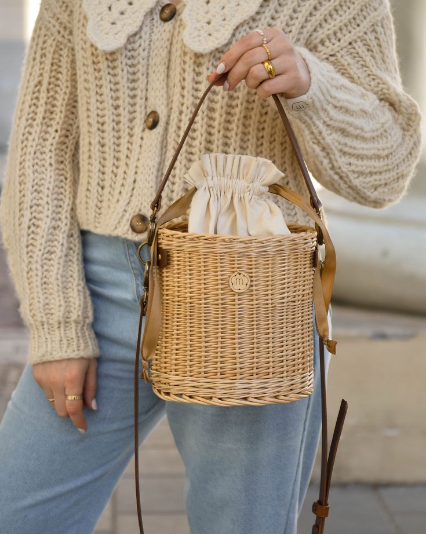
Prompt: Could you tell me how long the ribbed knit cuff at pixel (61, 342) is in the real world? (in metres)
Response: About 0.09 meters

Prompt: The cream cotton drawstring bag at pixel (234, 196) less wide than 0.26 meters? (yes/no)
Response: Yes

Prompt: Let me check the distance from the cream cotton drawstring bag at pixel (234, 196) to the ribbed knit cuff at pixel (61, 342). (in metres)
Response: About 0.30 meters

